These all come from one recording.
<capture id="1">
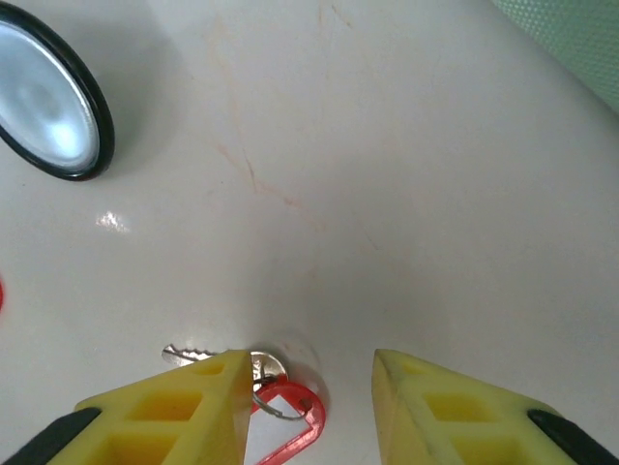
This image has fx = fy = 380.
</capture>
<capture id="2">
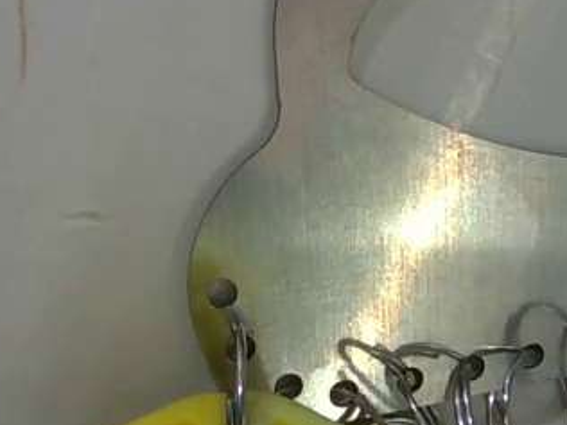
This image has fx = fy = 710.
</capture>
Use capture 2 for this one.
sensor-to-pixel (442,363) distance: 0.109 metres
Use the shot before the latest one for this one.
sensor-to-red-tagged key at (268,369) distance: 0.113 metres
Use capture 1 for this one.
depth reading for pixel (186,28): 0.106 metres
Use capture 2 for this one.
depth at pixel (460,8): 0.096 metres
